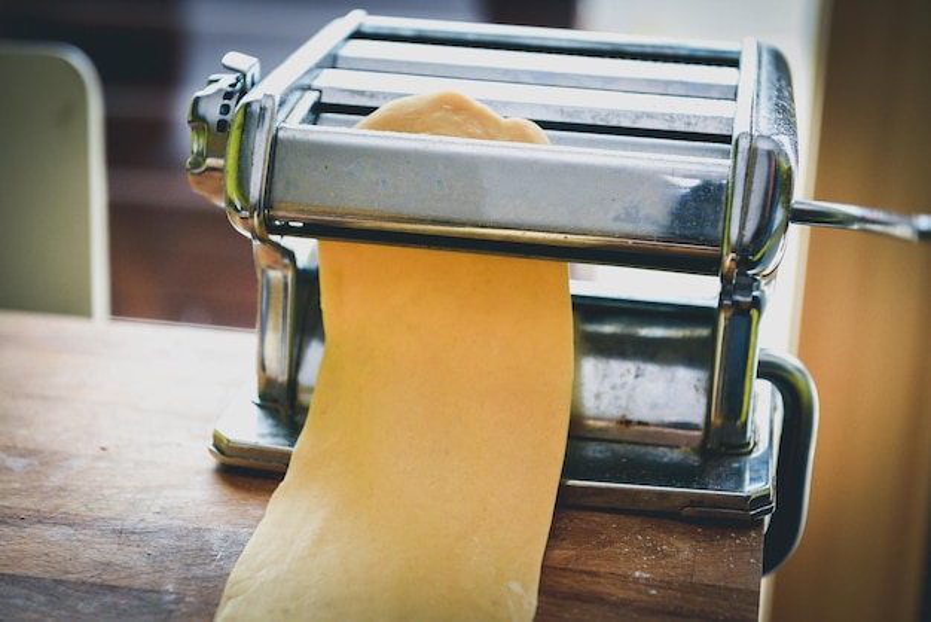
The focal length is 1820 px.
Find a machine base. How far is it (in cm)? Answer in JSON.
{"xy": [580, 467], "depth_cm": 62.9}
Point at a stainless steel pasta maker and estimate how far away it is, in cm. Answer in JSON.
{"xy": [574, 203], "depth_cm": 58.6}
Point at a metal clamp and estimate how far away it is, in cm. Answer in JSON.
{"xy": [788, 454], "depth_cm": 66.3}
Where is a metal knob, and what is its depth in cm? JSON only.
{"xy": [216, 122], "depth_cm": 61.8}
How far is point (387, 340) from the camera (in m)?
0.633
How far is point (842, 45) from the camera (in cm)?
84.4
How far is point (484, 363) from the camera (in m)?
0.629
